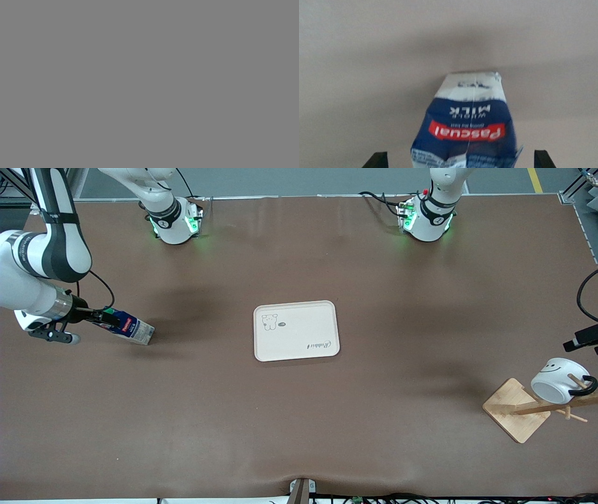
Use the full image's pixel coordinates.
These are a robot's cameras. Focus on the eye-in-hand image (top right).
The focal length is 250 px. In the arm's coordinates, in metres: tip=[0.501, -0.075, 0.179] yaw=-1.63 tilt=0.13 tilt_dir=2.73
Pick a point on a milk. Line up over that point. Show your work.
Milk: pixel (466, 144)
Going straight down, the gripper lands at: (461, 154)
Offset right in the picture ≈ 0.004 m
Offset up in the picture ≈ 0.011 m
Picture right, in the arm's axes = (cos(yaw), sin(yaw)) = (cos(-1.63), sin(-1.63)) = (-0.059, -0.998)
Picture up, in the arm's axes = (-sin(yaw), cos(yaw)) = (0.998, -0.059)
Move = offset right × picture right + offset up × picture up = 0.004 × (-0.059, -0.998) + 0.011 × (0.998, -0.059) = (0.011, -0.005) m
Target = tip + move = (0.501, -0.075) + (0.011, -0.005) = (0.512, -0.080) m
Distance to move = √(0.011² + (-0.005)²) = 0.012 m
Already lined up (within 0.02 m)? 0.012 < 0.02, so yes
